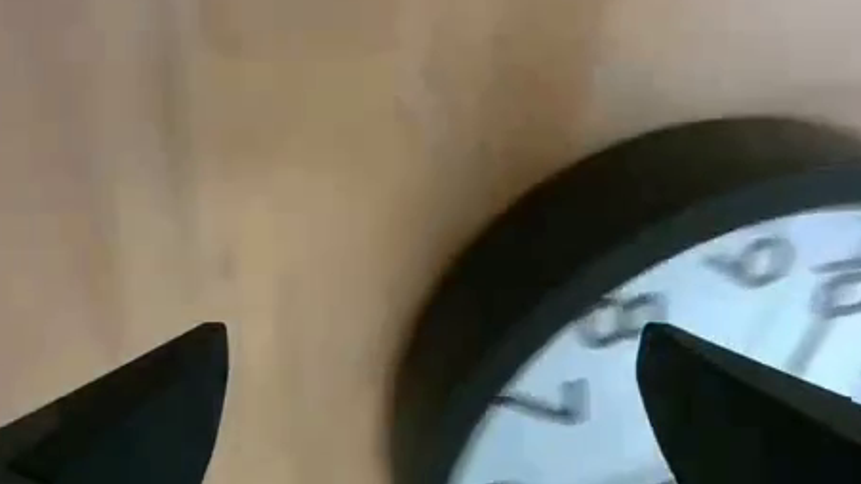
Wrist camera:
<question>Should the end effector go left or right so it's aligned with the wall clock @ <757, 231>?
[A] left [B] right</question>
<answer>B</answer>
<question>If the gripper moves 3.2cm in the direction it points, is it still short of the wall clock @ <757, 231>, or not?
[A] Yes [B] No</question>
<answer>A</answer>
